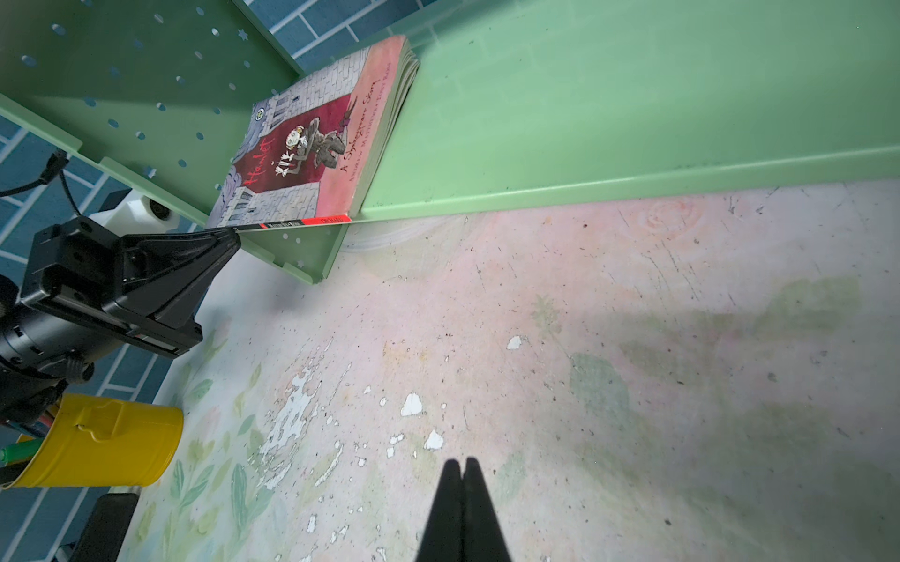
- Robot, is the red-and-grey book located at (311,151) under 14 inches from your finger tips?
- yep
